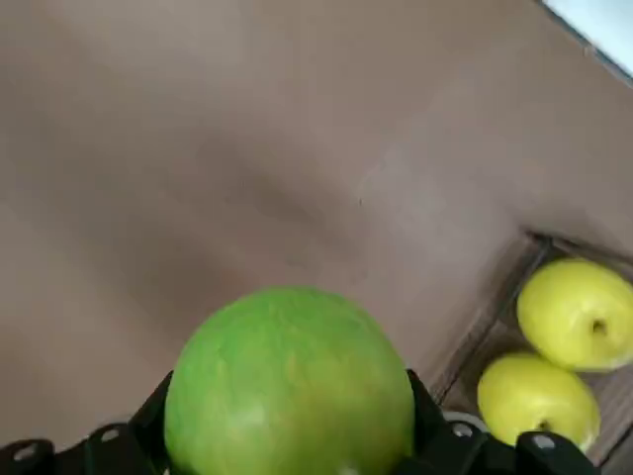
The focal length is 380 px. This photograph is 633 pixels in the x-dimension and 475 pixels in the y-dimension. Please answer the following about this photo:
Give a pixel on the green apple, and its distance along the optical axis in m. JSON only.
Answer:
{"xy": [289, 380], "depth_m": 0.100}

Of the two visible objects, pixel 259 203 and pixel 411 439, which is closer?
pixel 411 439

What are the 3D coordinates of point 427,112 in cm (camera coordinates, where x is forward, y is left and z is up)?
(46.5, -13.4, 15.5)

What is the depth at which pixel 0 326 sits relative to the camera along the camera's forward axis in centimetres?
57.1

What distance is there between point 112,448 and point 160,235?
18.36 inches

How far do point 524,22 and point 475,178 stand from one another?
187 mm

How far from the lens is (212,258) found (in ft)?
1.70

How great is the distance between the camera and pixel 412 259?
48.3cm

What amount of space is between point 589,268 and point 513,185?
0.432 feet

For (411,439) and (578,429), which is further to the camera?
(578,429)

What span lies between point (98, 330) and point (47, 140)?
0.28 m

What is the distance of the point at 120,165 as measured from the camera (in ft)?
1.72

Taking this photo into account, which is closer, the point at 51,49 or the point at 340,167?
the point at 340,167

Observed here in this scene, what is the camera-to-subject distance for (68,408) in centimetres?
56.8

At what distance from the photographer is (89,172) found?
529mm

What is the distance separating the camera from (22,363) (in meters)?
0.57

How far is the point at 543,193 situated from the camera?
455 millimetres

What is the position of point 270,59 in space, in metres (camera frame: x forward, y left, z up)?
(0.484, 0.060, 0.228)
